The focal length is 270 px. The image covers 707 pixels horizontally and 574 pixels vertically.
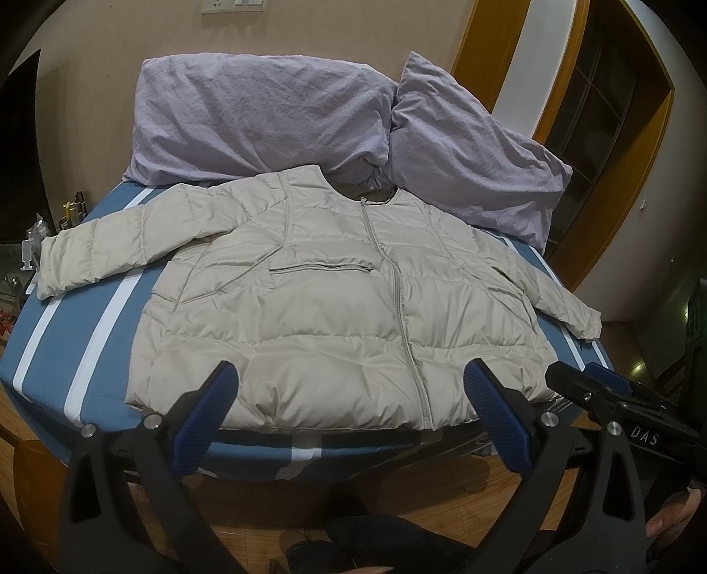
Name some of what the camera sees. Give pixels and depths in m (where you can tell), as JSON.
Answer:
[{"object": "beige quilted puffer jacket", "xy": [336, 300], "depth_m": 0.280}, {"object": "blue-and-white striped bed", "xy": [66, 335]}]

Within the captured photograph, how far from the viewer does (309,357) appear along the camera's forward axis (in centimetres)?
22.4

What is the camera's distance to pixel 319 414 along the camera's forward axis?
7.42 inches

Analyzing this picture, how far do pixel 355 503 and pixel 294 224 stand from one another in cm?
81.3

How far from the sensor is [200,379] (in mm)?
195

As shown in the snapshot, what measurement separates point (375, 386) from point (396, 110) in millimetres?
591

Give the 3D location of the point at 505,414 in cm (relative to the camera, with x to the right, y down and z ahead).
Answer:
(5.1, 4.1, 7.3)

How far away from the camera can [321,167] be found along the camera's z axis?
54.2cm

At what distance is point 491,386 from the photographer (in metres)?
0.087

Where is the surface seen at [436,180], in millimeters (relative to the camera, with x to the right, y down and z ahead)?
(193, -250, 568)

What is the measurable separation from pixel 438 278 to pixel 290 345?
23.0 cm

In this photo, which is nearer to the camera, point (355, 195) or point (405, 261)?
point (405, 261)

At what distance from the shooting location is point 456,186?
0.572 metres

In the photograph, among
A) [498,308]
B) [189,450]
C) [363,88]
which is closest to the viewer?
[189,450]

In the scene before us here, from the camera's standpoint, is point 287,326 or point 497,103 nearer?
point 287,326

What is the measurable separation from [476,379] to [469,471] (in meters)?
1.029

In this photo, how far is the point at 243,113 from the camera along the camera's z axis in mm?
428

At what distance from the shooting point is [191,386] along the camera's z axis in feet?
0.608
